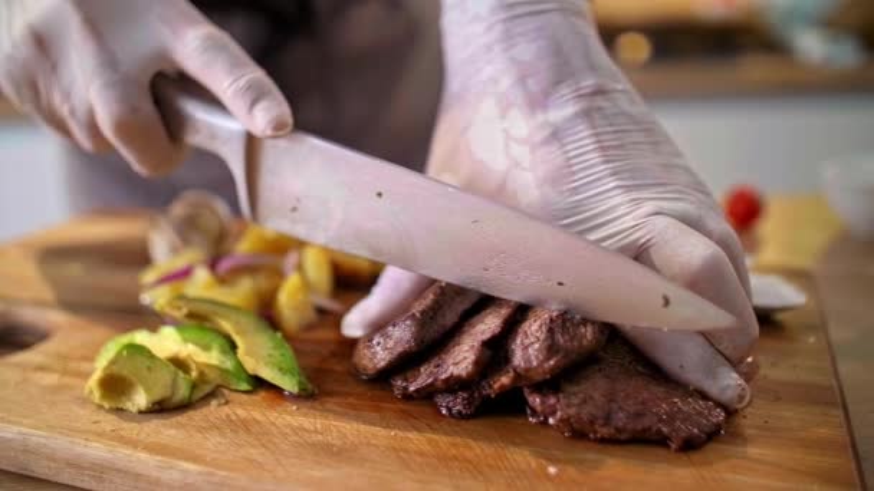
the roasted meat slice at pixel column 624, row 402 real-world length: 8 cm
